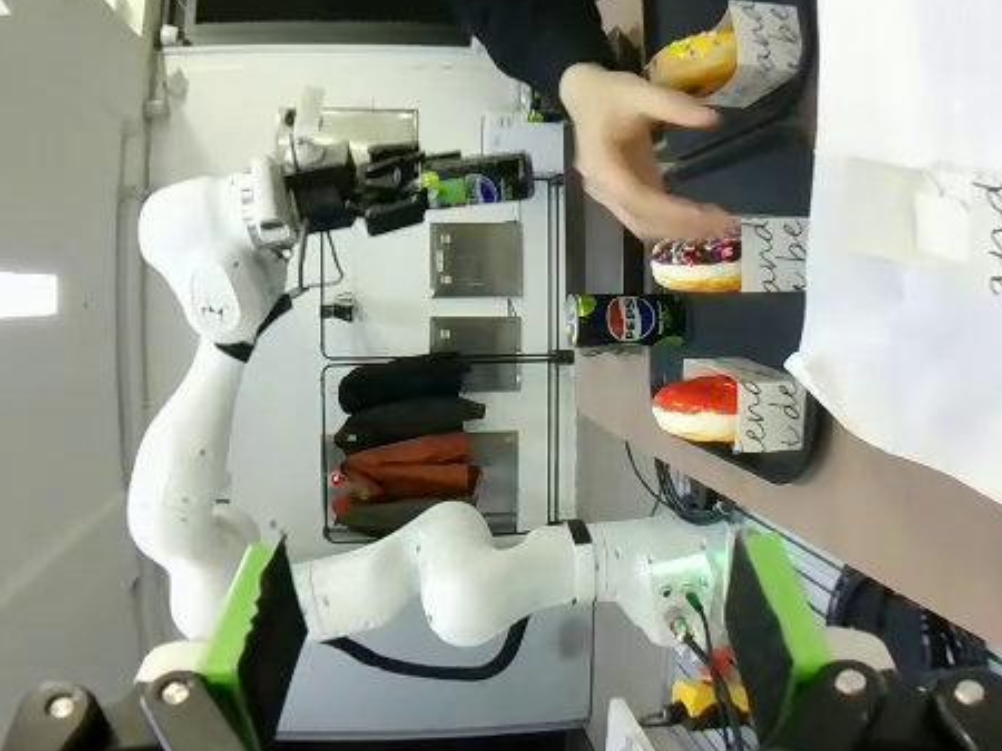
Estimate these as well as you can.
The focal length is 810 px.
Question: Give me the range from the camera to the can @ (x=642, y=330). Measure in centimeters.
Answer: 74.9 cm

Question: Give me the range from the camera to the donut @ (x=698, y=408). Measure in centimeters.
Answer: 56.1 cm

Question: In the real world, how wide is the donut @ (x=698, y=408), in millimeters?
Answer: 45 mm

